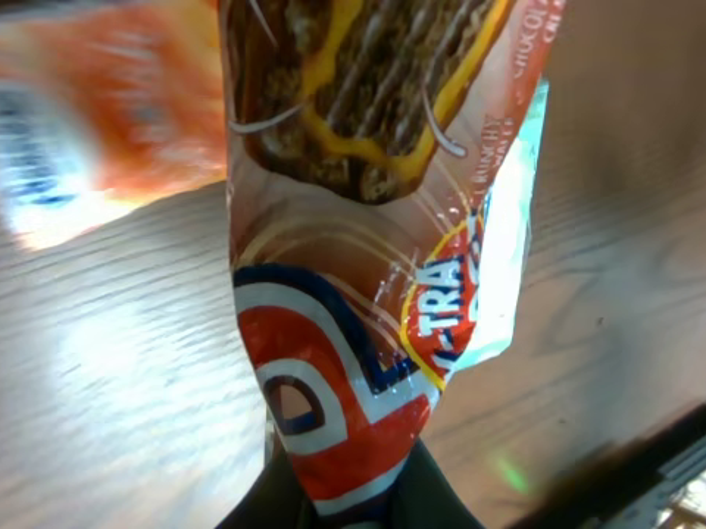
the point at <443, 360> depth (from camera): 6.7 centimeters
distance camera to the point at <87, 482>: 17.9 centimeters
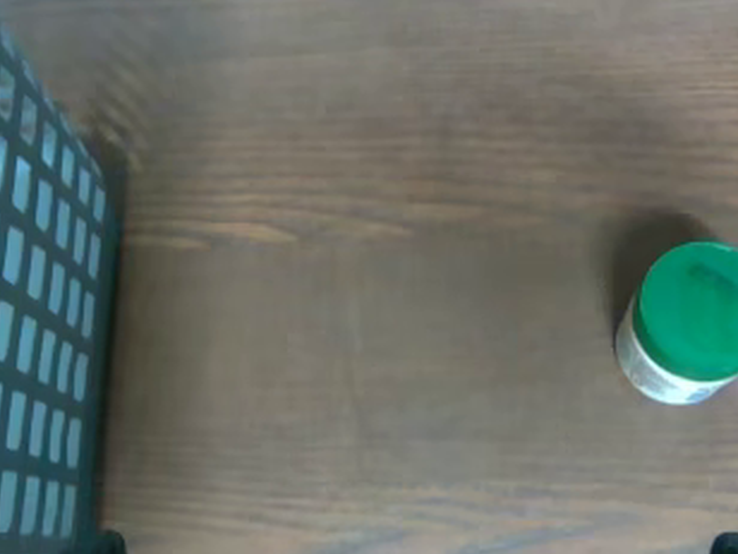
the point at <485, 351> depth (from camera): 45.8 centimeters
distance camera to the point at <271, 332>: 48.2 centimeters
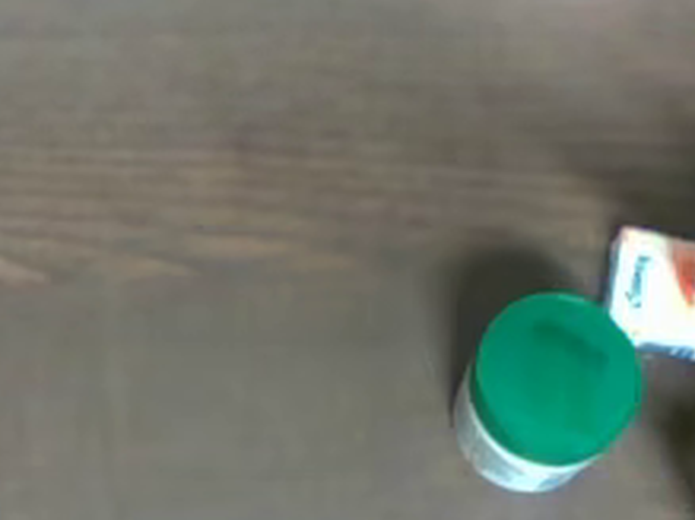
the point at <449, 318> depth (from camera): 50.4 centimeters
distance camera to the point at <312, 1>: 57.0 centimeters
